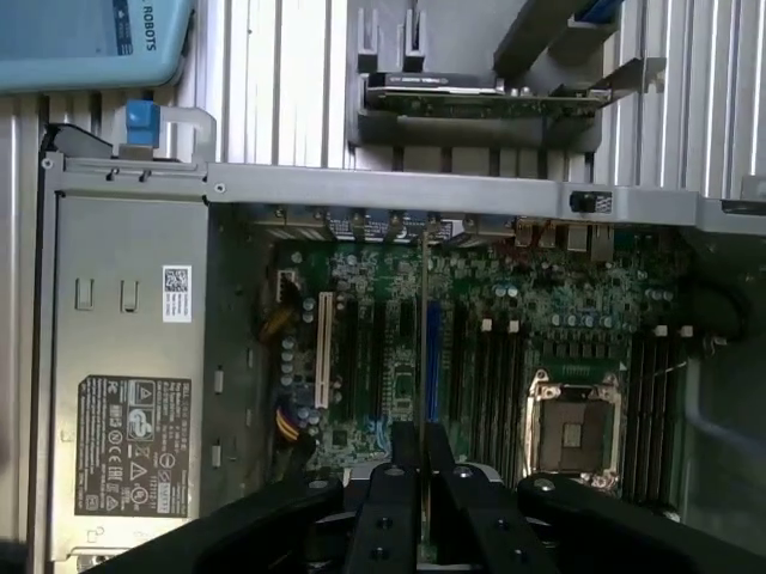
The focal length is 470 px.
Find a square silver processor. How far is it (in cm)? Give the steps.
Location: (572, 419)
Endpoints: (523, 426), (620, 431)
Span in the image = √((620 - 523)² + (431 - 426)²) = 97 px
True span ≈ 7.9 cm
Distance = focal length · true span / span in the image = 470 · 7.9 / 97 = 38.3 cm
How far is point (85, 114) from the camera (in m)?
0.368
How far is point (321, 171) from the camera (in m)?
0.208
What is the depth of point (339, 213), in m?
0.243
